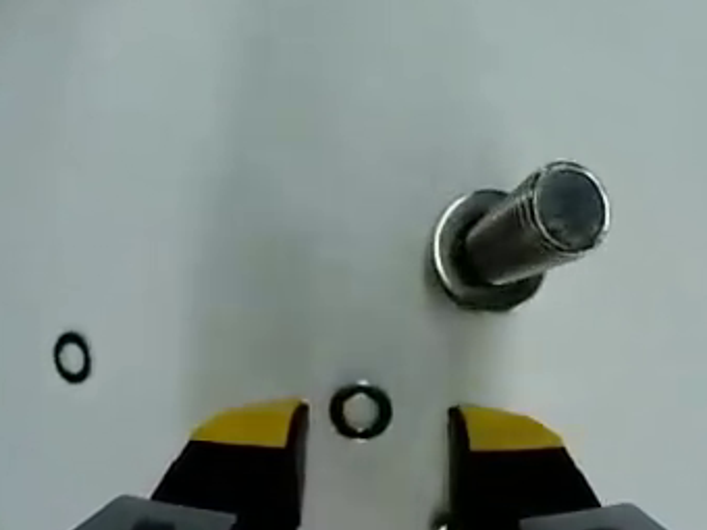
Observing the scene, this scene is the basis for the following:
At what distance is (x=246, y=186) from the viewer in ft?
0.458

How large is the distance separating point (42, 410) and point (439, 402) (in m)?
0.142

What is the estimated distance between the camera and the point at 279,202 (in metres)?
0.139

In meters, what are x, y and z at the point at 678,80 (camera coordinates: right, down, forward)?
(0.146, -0.078, 0.145)

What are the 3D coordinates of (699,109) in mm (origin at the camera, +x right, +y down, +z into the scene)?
(154, -64, 143)

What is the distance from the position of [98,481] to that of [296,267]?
0.354 feet

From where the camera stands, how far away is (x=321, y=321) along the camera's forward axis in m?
0.133

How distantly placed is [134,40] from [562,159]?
0.571 ft

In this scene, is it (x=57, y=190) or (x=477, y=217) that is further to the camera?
(x=57, y=190)

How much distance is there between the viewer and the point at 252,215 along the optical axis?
0.138m

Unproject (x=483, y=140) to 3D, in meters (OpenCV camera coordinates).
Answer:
(0.044, -0.042, 0.141)

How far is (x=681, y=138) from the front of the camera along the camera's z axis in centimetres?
14.1

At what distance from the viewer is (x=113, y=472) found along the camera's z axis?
4.97 inches

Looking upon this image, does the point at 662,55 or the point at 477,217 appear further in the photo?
the point at 662,55

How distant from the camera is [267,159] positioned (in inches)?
5.54

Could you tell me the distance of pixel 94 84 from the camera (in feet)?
0.481

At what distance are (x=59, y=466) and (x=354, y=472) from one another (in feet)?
0.361

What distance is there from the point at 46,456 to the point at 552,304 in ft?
0.622

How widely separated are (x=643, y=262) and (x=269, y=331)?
130mm

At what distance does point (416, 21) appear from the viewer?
148mm
